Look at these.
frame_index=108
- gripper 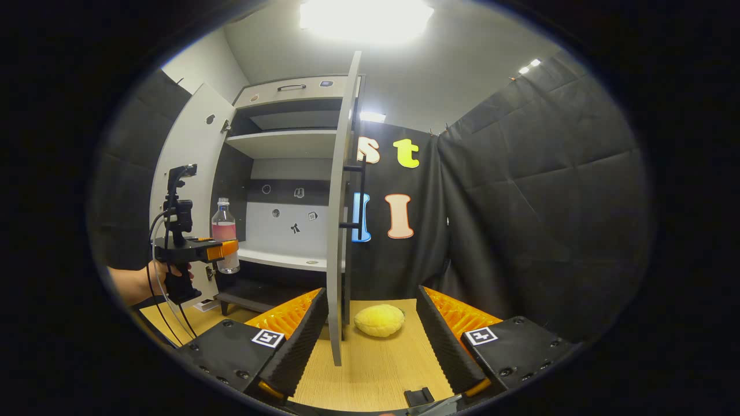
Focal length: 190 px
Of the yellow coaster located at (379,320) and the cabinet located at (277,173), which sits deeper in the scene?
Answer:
cabinet
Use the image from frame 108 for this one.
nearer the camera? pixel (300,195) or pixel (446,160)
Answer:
pixel (300,195)
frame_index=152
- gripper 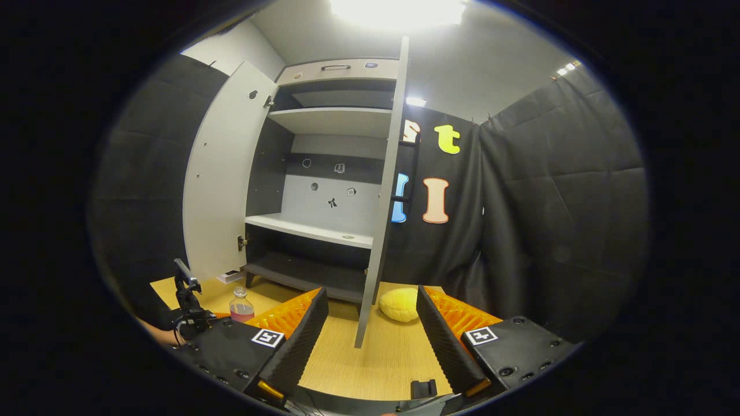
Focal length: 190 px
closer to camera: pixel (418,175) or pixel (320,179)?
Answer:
pixel (320,179)
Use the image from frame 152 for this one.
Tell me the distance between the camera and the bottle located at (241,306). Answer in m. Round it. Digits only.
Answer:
0.30
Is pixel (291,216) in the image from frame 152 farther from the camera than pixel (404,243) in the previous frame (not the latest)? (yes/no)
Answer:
no
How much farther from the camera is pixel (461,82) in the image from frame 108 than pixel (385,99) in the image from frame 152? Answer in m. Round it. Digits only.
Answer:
0.67
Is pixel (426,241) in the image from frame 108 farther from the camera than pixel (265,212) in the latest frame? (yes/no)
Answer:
yes
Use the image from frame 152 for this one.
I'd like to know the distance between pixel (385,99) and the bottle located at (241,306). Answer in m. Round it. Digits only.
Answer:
0.92
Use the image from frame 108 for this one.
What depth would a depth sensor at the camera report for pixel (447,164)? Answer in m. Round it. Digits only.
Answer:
1.15
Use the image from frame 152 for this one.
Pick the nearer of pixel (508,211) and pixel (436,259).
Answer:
pixel (508,211)
